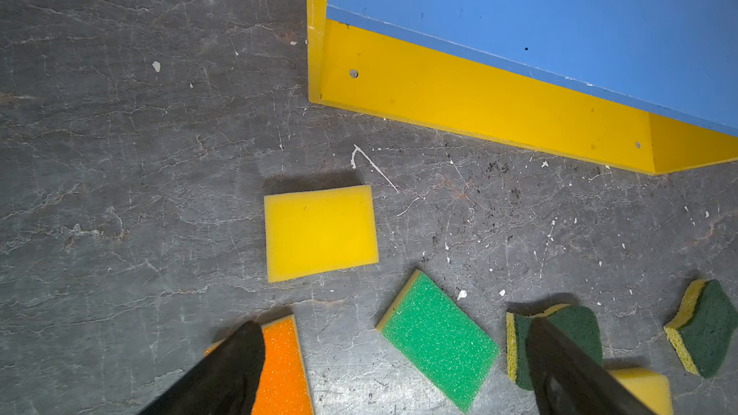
(1) With y pointing up, when moving the mouse from the yellow sponge near (321, 235) to the bright green sponge near (447, 346), is the vertical offset negative or positive?
Solution: Negative
(2) To guard the bright green sponge near (447, 346) against a sideways collision with the yellow sponge near (321, 235), on which side of the bright green sponge near (447, 346) should a bumper go, right or left?
Solution: Left
(3) Which side of the bright green sponge near (447, 346), left or right from the camera's view, is farther from the yellow sponge near (321, 235) for a hand to reach in?
Solution: Right
